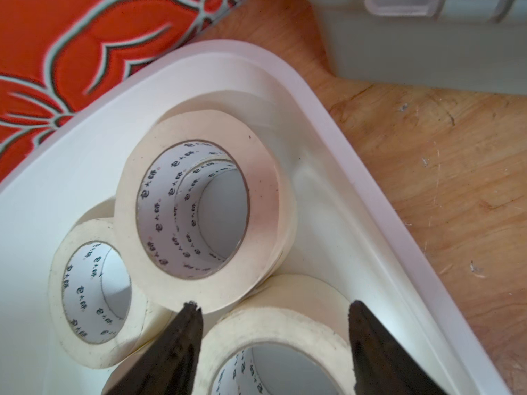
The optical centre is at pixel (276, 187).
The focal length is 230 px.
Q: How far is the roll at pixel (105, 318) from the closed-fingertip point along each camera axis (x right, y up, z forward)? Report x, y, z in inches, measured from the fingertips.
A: [-6.6, -3.0, 5.4]
